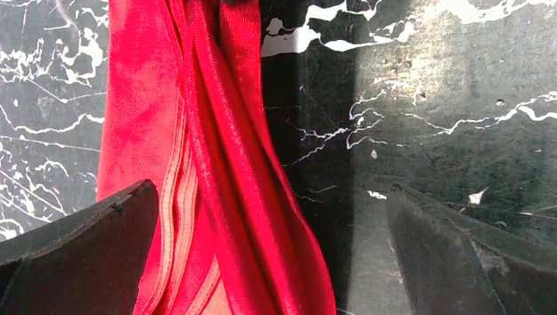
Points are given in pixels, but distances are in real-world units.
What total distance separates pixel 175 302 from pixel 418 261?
0.155 meters

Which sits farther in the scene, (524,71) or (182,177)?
(182,177)

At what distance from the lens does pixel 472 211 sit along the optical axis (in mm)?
153

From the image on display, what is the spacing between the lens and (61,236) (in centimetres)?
9.0

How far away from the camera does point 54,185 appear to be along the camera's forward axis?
0.937 feet

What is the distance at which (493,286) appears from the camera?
0.256 ft

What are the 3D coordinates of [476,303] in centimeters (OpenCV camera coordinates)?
(4.3, 3.2, 8.4)

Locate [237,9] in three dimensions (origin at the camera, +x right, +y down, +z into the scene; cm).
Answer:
(-1.2, -4.4, 11.3)

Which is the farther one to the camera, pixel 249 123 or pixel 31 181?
pixel 31 181

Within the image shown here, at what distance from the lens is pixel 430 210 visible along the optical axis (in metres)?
0.112

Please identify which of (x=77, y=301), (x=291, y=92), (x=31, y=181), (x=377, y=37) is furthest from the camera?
(x=31, y=181)

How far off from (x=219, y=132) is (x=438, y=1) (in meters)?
0.096

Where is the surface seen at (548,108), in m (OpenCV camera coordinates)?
(0.095, -0.017, 0.134)

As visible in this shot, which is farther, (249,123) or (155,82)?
(155,82)

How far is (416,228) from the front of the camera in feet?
0.391

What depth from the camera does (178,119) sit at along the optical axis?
0.200 meters

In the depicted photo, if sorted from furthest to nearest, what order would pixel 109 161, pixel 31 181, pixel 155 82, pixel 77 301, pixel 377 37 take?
pixel 31 181 > pixel 109 161 > pixel 155 82 > pixel 377 37 > pixel 77 301

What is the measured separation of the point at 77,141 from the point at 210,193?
0.572ft

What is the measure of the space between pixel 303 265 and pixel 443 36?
10.4 centimetres

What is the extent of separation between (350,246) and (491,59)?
98mm

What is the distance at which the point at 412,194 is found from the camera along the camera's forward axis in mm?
129

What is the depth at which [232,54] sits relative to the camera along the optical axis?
119 mm

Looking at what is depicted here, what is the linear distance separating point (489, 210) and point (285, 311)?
0.292ft
